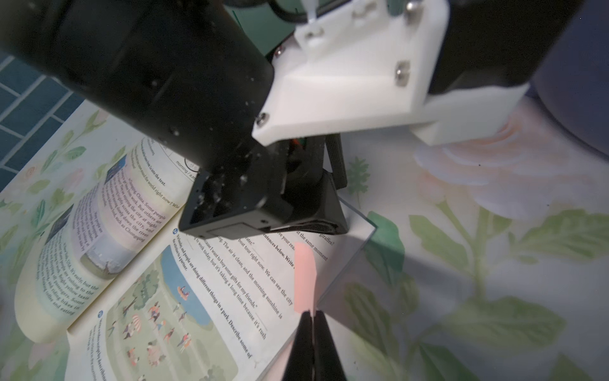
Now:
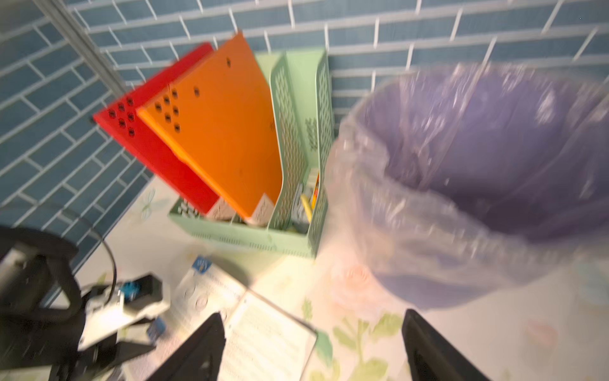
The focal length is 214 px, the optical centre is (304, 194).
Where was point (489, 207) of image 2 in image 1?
out of view
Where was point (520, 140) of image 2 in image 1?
out of view
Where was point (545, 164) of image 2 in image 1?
out of view
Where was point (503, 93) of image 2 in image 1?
out of view
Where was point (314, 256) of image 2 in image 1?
hidden
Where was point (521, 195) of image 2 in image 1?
out of view
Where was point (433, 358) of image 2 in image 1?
on the gripper
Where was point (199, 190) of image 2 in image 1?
out of view
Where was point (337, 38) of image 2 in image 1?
out of view
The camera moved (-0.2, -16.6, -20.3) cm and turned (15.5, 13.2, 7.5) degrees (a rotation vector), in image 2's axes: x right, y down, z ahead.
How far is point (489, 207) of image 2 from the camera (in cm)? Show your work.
In image 1: out of view, so can't triangulate
Depth ≈ 32.1 cm
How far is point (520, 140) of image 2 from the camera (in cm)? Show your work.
In image 1: out of view, so can't triangulate
Depth ≈ 26.0 cm
